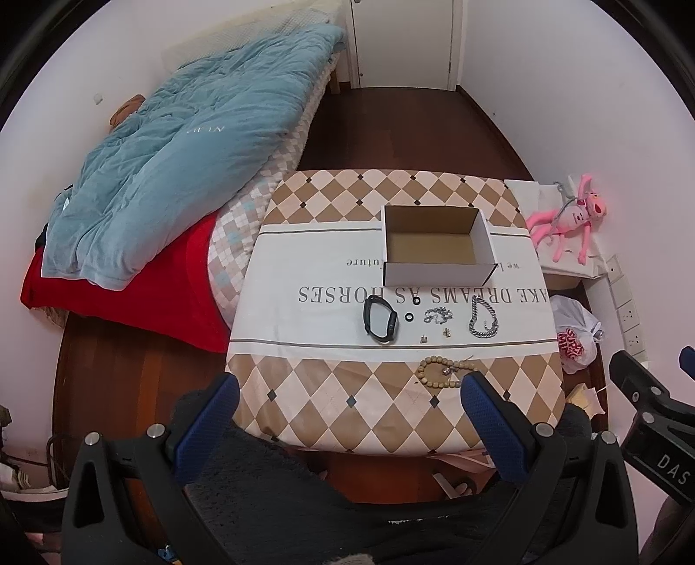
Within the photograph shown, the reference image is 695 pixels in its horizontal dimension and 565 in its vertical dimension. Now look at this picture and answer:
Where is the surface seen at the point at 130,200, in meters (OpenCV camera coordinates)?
(-0.452, -0.196, 0.385)

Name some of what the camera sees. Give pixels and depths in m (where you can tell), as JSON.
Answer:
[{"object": "open white cardboard box", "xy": [439, 246], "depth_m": 0.465}, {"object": "wooden bead bracelet", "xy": [443, 373]}, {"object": "thin silver chain", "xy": [438, 314]}, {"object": "cloth-covered table", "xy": [330, 391], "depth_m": 0.370}, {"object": "thick silver chain", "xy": [483, 322]}, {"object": "black watch band", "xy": [380, 322]}]

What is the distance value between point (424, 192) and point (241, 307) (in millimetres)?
437

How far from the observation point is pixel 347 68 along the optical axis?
162.8cm

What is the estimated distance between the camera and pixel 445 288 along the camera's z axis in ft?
1.40

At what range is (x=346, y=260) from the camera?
1.538 ft

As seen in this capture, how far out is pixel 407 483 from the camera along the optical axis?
0.63 metres

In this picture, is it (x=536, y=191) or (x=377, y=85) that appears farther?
(x=377, y=85)

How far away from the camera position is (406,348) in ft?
1.28

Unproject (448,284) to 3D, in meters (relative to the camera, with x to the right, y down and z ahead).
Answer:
(0.163, -0.019, 0.420)

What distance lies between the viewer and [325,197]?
1.794 feet

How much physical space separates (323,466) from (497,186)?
35.38 inches

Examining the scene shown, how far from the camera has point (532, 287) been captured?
16.25 inches

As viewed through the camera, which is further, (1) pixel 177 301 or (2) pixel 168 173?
(1) pixel 177 301

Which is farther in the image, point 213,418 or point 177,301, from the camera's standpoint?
point 177,301

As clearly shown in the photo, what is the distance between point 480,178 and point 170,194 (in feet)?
2.22

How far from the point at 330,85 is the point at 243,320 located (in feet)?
7.24

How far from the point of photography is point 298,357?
0.40m
